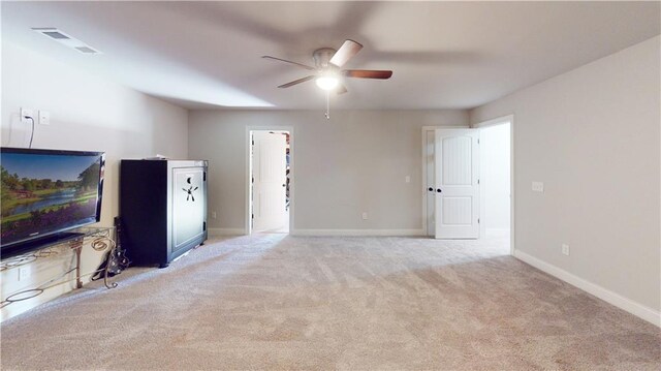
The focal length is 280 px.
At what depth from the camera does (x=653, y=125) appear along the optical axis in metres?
2.34

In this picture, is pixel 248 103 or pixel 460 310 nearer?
pixel 460 310

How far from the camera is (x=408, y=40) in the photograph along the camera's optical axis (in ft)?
7.88

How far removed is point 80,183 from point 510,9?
12.8 feet

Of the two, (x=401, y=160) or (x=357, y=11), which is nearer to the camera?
(x=357, y=11)

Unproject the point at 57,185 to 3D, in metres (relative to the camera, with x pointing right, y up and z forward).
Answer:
(-2.40, 0.00, 2.48)

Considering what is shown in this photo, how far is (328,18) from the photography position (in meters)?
2.03

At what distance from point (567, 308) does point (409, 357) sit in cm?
173

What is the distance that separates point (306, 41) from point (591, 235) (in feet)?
11.2

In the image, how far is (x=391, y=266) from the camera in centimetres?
367

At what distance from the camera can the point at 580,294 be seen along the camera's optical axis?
285cm

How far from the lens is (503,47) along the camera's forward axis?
8.25 ft

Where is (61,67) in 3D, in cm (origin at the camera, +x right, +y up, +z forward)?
(-271, 118, 284)

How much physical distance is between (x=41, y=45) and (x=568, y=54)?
476 cm

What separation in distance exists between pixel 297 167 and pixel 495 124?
3.40m

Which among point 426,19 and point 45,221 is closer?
point 426,19

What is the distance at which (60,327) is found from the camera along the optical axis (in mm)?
2260

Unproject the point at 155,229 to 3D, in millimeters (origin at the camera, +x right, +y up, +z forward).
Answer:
(-2211, -561, 3566)

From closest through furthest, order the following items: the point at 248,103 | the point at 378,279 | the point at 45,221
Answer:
the point at 45,221 → the point at 378,279 → the point at 248,103

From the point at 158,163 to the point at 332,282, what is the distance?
2.59m

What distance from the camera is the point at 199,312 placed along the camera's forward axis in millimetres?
2486

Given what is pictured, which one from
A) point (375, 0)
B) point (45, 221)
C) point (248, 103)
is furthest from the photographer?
point (248, 103)

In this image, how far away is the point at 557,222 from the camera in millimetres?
3338
